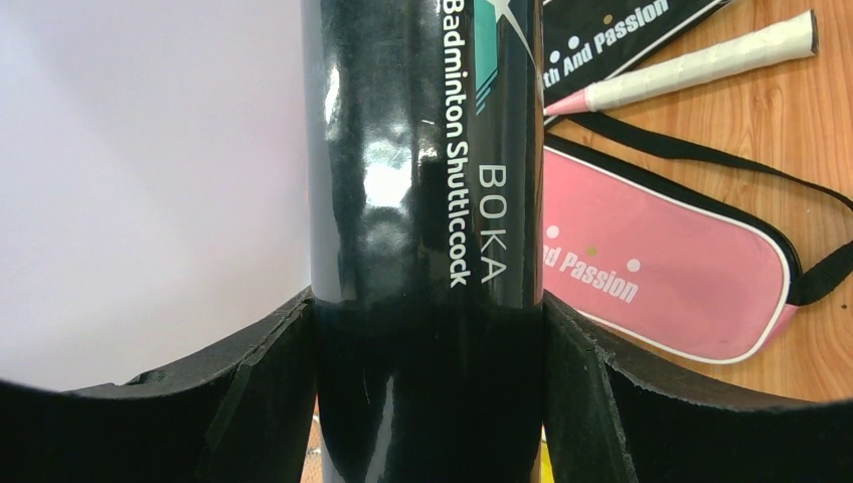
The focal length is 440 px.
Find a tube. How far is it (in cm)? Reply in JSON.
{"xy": [424, 79], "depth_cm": 9.4}
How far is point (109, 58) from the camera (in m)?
0.601
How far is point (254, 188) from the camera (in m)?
0.728
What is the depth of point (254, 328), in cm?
10.4
